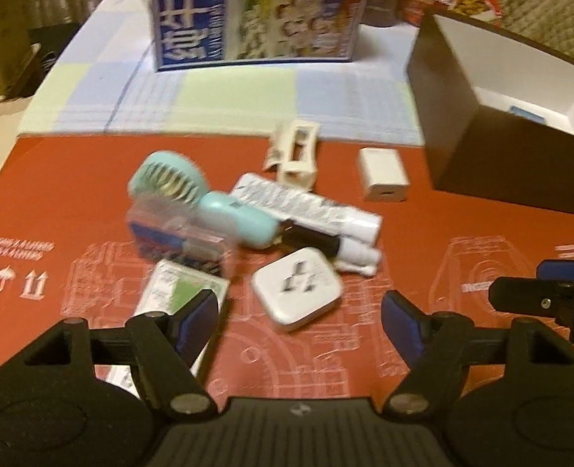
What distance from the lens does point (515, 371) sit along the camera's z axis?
0.210 feet

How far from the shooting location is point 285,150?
0.35 meters

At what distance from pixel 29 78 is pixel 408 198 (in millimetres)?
1286

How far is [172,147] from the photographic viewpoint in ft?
1.23

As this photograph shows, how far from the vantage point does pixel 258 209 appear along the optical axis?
0.996 feet

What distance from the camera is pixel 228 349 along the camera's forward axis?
26.9cm

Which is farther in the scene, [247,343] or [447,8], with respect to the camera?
[447,8]

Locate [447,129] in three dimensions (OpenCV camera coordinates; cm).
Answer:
(16.8, -10.7, 35.5)

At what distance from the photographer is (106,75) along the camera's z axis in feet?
1.41

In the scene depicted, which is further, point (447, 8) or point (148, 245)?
point (447, 8)

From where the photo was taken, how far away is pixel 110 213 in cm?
32.2

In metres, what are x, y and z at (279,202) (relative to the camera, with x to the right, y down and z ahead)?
(-0.007, -0.029, 0.341)

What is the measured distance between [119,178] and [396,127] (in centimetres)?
32.4

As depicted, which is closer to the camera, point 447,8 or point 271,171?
point 271,171

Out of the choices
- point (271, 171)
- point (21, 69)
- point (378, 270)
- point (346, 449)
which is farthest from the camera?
point (21, 69)

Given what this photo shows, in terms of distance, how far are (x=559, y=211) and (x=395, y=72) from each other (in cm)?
31.0

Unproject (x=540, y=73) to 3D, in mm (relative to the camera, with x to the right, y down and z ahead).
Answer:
(414, -254, 464)

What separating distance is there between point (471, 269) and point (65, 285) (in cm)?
37.1

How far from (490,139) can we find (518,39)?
0.904ft

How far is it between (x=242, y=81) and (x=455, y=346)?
438mm

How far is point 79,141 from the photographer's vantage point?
36.6cm

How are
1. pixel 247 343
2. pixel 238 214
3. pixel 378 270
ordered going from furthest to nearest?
1. pixel 378 270
2. pixel 238 214
3. pixel 247 343

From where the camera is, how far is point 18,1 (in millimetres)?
795
